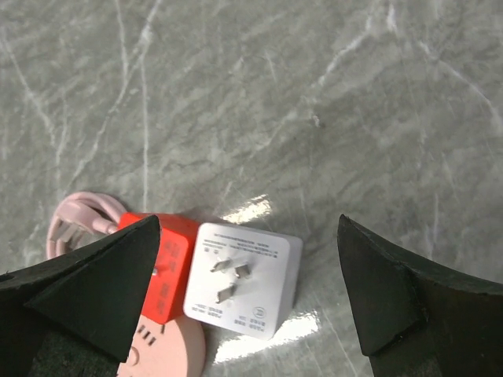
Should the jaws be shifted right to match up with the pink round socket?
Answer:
no
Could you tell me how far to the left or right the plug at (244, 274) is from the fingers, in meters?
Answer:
left by 0.002 m
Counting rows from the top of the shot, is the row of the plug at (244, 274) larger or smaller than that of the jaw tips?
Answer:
larger
